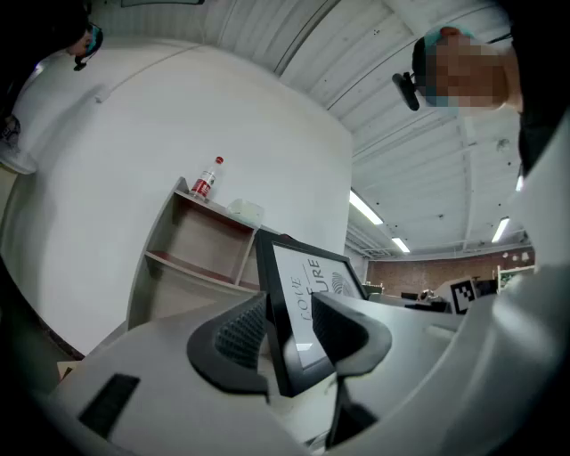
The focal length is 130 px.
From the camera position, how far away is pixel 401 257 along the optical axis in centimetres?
381.1

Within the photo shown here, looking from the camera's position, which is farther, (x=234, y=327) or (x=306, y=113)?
(x=306, y=113)

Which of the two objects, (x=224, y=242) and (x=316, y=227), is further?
(x=316, y=227)

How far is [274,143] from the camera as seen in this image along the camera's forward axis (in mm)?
738

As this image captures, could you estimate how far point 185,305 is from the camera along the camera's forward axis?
0.404 metres

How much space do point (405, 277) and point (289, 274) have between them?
542.4cm

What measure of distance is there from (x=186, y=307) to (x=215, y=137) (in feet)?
2.578

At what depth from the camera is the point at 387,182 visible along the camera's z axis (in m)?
1.834

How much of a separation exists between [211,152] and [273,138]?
0.394 meters

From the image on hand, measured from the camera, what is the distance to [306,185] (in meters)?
0.803

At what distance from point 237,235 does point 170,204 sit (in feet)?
0.930

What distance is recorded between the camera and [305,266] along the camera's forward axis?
6.28 inches

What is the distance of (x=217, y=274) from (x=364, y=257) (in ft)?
18.713

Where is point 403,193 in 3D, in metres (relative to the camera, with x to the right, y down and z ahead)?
(2.040, -0.596, 1.889)

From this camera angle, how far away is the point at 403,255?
377.9 centimetres

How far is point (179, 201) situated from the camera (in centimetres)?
42.0

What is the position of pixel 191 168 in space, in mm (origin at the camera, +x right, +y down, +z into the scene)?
(-415, -258, 490)

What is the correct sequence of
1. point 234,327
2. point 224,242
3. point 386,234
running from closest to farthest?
point 234,327, point 224,242, point 386,234

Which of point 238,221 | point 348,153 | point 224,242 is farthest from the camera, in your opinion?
point 348,153

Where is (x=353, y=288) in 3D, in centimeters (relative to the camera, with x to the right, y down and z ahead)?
(10.8, 9.8, 19.4)

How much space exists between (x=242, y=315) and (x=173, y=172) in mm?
656

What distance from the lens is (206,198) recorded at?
0.513 m

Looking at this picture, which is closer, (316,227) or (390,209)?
(316,227)
